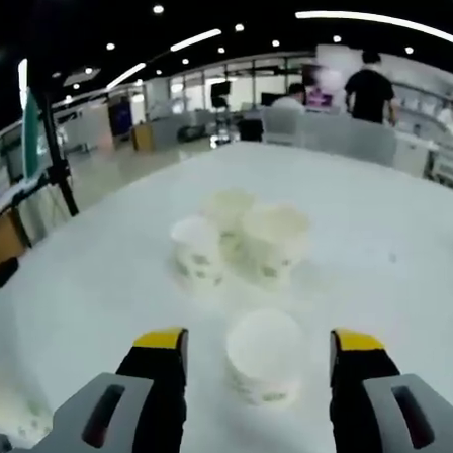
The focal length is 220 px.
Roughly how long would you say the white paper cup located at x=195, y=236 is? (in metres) About 0.085 meters
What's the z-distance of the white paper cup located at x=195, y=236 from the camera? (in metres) About 0.215 meters
